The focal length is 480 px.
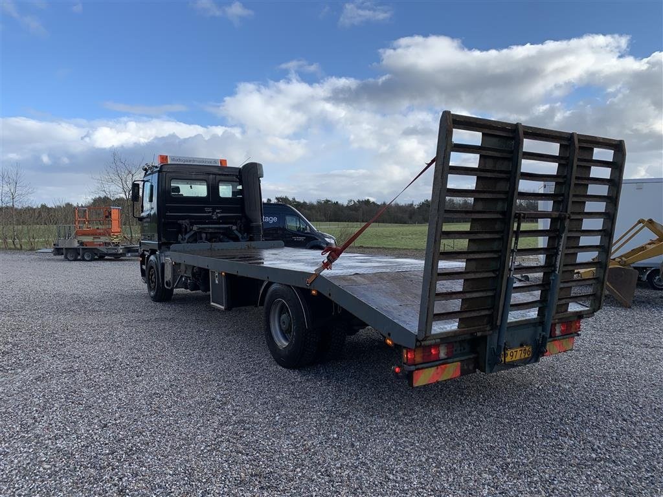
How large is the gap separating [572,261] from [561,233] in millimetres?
366

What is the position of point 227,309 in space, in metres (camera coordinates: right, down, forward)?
(-1.37, 0.80, 6.34)

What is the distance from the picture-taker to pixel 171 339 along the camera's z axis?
21.3 feet

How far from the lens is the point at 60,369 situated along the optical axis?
202 inches

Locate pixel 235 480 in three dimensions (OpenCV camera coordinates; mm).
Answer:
(-591, 1435, 2973)

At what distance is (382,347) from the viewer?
5.93 metres

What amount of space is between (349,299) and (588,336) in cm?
455

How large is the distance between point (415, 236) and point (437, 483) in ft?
83.3

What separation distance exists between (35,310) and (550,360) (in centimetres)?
852

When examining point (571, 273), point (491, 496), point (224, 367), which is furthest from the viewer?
point (224, 367)

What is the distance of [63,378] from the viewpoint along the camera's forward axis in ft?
15.9

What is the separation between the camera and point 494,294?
11.8 feet

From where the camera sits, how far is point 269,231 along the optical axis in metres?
15.4

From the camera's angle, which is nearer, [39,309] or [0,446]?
[0,446]

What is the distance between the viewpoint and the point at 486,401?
4.25m

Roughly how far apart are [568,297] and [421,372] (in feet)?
5.19

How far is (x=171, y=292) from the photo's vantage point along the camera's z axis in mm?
9391

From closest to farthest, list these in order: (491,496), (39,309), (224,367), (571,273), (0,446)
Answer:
1. (491,496)
2. (0,446)
3. (571,273)
4. (224,367)
5. (39,309)

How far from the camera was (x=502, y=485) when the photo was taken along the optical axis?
2938mm

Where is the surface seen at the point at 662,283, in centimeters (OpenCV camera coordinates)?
(745, 78, 1083)

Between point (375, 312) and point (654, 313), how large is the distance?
729 cm

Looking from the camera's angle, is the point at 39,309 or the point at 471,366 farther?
the point at 39,309
